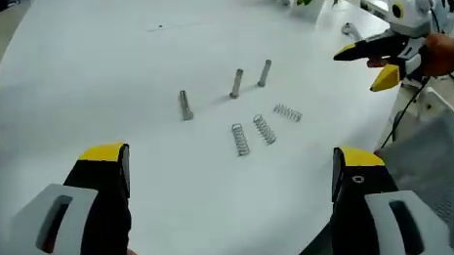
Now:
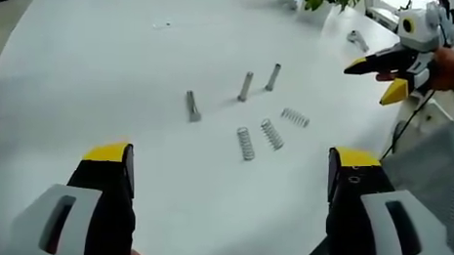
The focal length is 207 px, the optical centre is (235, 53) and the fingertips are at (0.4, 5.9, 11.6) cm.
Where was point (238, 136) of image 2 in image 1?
[233, 132]
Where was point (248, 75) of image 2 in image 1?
[238, 72]
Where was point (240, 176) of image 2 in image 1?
[234, 172]
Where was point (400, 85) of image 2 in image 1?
[392, 71]
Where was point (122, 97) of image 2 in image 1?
[117, 100]
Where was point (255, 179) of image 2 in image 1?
[250, 176]
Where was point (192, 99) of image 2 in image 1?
[185, 98]
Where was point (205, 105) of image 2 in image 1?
[197, 104]
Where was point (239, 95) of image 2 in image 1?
[231, 92]
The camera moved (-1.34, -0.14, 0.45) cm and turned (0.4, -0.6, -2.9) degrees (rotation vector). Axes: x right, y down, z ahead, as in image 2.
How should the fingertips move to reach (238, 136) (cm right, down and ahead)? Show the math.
In image 1: (233, 132)
Lens distortion: small
With the camera's turn undone = (233, 132) rotated by (-0.4, 0.6, 2.9) degrees = (231, 133)
Shift in x = 231 − 238 = -7 px, too small to triangulate
Depth by eye ≈ 29.5 cm
Right of the camera ≈ 0.6 cm
Down from the camera ≈ 12.4 cm
Offset = (right, down, depth) − fingertips = (0.6, 12.4, 29.5) − (0.4, 5.9, 11.6) = (0.2, 6.5, 17.9) cm
Between the fingers? no
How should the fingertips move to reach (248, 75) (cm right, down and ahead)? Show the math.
In image 1: (238, 72)
Lens distortion: small
With the camera's turn undone = (238, 72) rotated by (-0.4, 0.6, 2.9) degrees = (239, 74)
Shift in x = 239 − 248 = -9 px, too small to triangulate
Depth by eye ≈ 34.0 cm
Right of the camera = (x − centre x) × depth / focal length = (248 − 235) × 34.0 / 207 = 2.1 cm
Down from the camera = (y − centre y) × depth / focal length = (75 − 53) × 34.0 / 207 = 3.6 cm
Offset = (right, down, depth) − fingertips = (2.1, 3.6, 34.0) − (0.4, 5.9, 11.6) = (1.7, -2.3, 22.4) cm
Between the fingers? no
